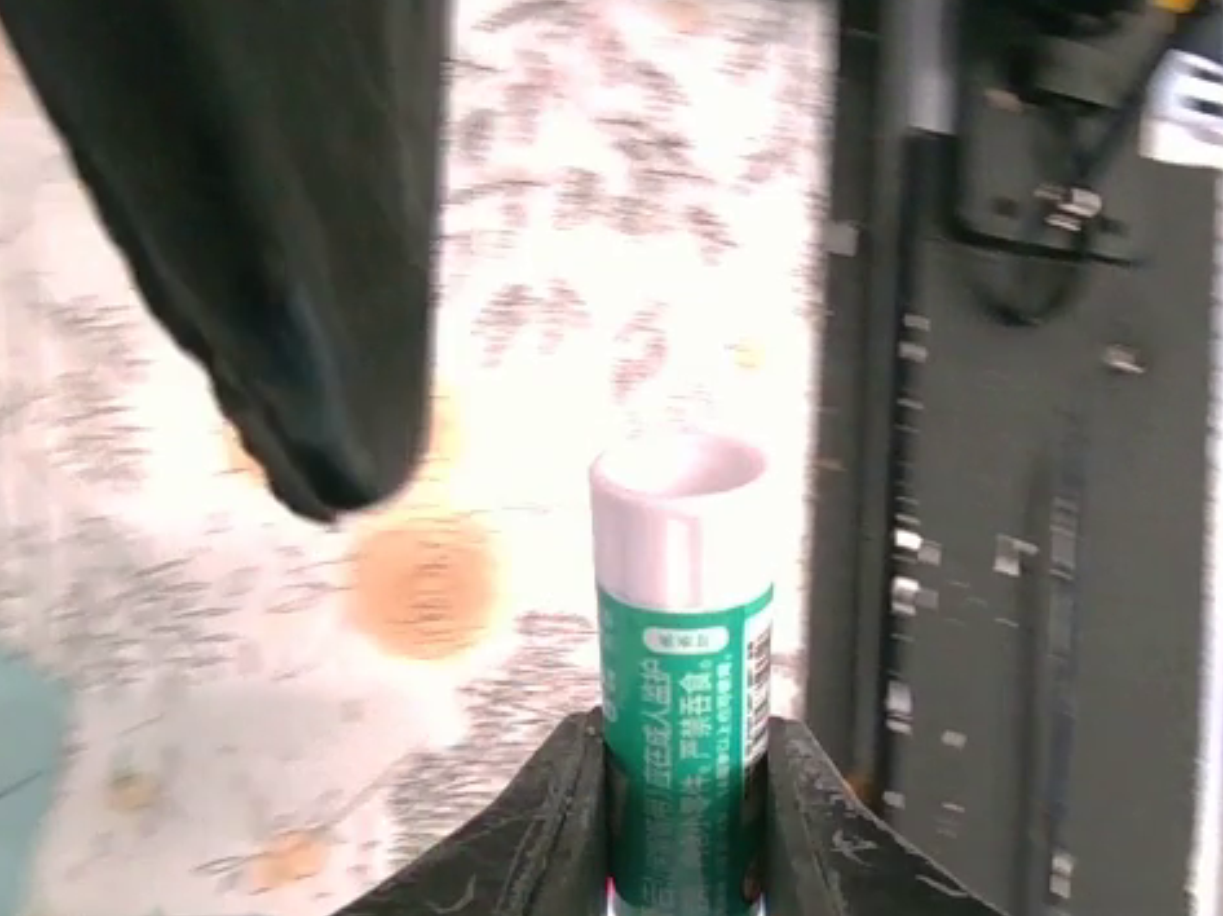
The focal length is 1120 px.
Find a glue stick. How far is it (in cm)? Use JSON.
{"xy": [686, 526], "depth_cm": 10.8}
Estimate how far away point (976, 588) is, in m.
0.35
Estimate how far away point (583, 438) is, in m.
0.31
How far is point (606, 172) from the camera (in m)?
0.31
